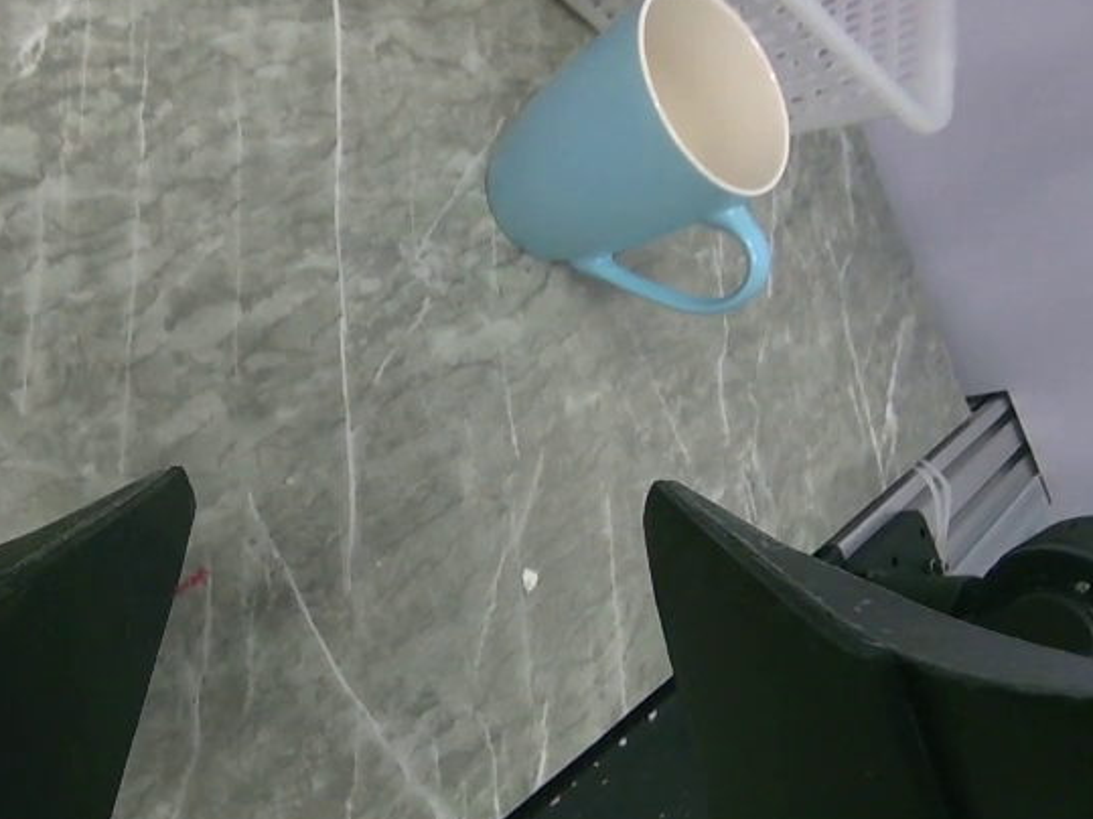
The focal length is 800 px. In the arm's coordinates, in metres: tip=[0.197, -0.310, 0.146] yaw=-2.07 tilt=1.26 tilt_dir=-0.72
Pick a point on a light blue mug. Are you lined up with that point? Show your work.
Light blue mug: pixel (653, 136)
Going straight down, the gripper lands at: (191, 555)
Offset right in the image ≈ 0.106 m
Offset up in the image ≈ 0.138 m
Image right, in the arm's axes = (cos(yaw), sin(yaw)) = (cos(-2.07), sin(-2.07)) = (-0.479, -0.878)
Image up, in the arm's axes = (-sin(yaw), cos(yaw)) = (0.878, -0.479)
Move = offset right × image right + offset up × image up = 0.106 × (-0.479, -0.878) + 0.138 × (0.878, -0.479) = (0.070, -0.159) m
Goal = tip + move = (0.197, -0.310) + (0.070, -0.159) = (0.267, -0.469) m
Length of the move = √(0.070² + (-0.159)²) = 0.174 m
Lined up (within 0.02 m)? 0.174 ≥ 0.02, so no
